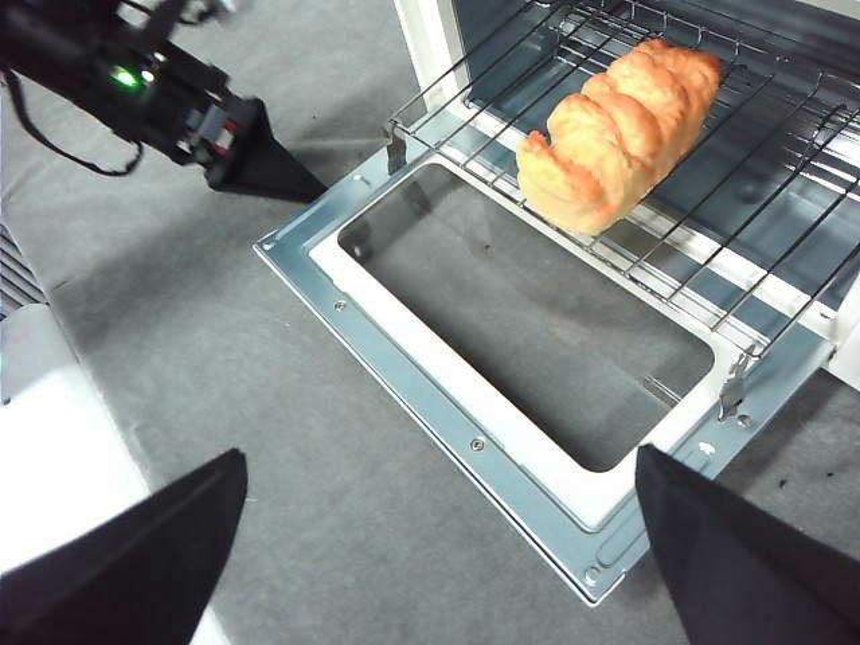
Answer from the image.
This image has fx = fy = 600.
[request] how much do i slide the jaws over and up or down so they're lined up on the bread located at (621,124)
A. right: 8.0 cm, down: 5.6 cm
B. left: 8.0 cm, down: 5.6 cm
C. left: 8.0 cm, up: 5.6 cm
D. right: 8.0 cm, up: 5.6 cm
[reply] D.
[request] Is the bread located at (621,124) still farther away than 30 cm along the line the tool tip is pointing?
A. Yes
B. No
[reply] B.
